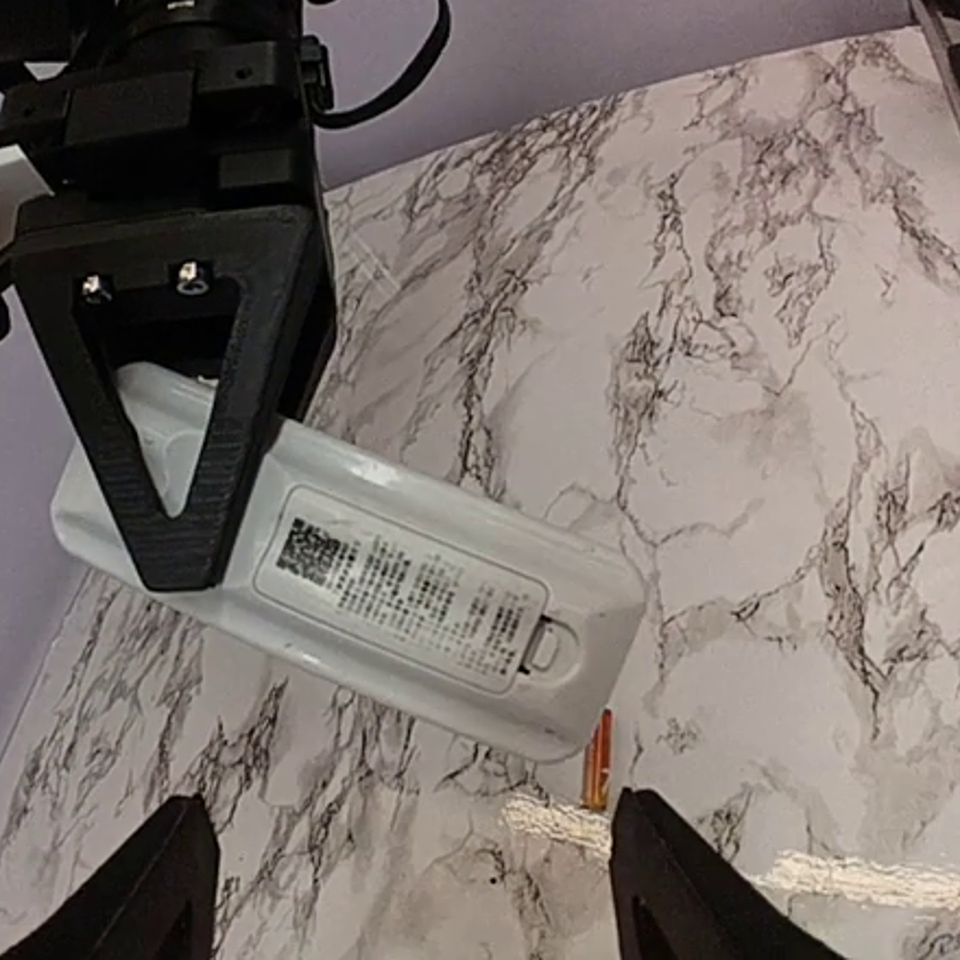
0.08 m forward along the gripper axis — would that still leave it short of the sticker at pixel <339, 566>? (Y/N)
N.

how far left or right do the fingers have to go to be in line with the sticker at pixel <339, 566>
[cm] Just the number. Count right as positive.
-1.4

